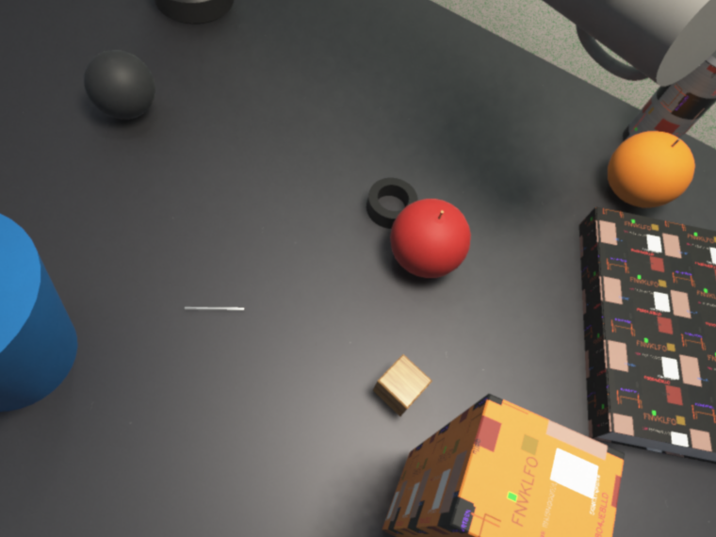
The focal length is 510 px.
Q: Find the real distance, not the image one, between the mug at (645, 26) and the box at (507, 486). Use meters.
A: 0.282
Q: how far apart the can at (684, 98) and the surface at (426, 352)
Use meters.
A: 0.371
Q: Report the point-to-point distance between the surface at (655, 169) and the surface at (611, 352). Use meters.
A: 0.197
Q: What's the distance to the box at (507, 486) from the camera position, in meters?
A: 0.225
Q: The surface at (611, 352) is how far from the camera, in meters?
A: 0.438
